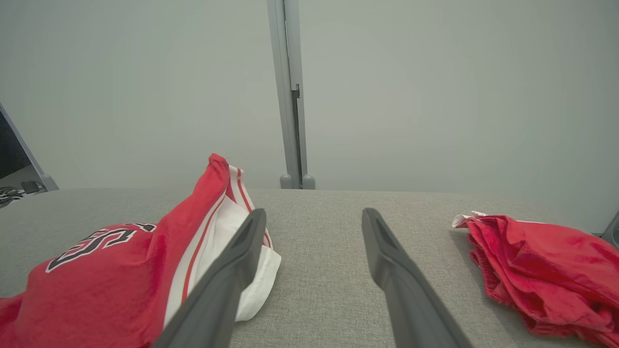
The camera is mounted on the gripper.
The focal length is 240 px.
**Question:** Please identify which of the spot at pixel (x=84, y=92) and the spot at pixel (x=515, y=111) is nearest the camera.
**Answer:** The spot at pixel (x=515, y=111).

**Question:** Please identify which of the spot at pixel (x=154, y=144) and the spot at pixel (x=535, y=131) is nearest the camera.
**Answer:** The spot at pixel (x=535, y=131).

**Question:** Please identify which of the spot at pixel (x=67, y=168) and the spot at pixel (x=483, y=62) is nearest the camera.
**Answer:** The spot at pixel (x=483, y=62).

